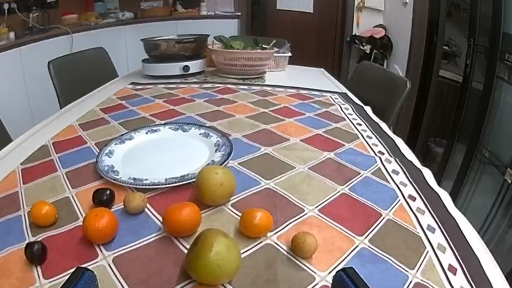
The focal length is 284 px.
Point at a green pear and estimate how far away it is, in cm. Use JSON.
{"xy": [213, 256], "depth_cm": 22.5}
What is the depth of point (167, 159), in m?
0.44
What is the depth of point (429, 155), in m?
1.70
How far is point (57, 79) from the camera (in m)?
0.89
